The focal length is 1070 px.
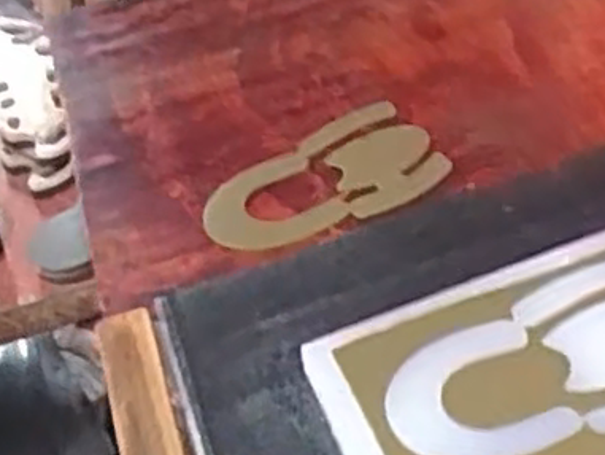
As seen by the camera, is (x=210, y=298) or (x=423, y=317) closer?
(x=423, y=317)

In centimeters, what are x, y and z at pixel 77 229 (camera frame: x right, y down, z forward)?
(-23.3, 0.2, 111.5)

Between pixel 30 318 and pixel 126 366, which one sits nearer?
pixel 126 366

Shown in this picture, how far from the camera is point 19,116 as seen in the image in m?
1.182

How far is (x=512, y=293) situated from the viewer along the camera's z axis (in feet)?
2.016

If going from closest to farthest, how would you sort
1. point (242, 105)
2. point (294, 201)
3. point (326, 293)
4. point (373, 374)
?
point (373, 374), point (326, 293), point (294, 201), point (242, 105)

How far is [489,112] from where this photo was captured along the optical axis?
2.615 ft

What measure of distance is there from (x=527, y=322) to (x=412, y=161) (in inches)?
7.86

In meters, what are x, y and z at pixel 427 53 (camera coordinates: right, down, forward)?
(0.103, -0.143, 0.873)

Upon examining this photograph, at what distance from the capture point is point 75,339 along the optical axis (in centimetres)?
155.0

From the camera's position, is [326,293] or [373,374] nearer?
[373,374]

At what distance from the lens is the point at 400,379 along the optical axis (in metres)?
0.579

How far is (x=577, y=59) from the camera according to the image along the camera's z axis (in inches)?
32.58

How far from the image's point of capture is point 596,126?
2.537 feet

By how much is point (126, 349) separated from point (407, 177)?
0.234 m

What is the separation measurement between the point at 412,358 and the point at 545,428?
8.1 centimetres

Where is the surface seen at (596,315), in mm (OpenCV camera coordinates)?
(162, 49, 589)

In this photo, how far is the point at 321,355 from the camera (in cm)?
60.1

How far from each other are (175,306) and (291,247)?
9.2cm

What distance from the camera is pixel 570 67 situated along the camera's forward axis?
826 millimetres

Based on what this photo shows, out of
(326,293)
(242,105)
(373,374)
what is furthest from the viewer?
(242,105)

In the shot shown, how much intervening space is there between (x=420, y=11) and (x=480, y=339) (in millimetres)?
397

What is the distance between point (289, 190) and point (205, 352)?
15.8cm
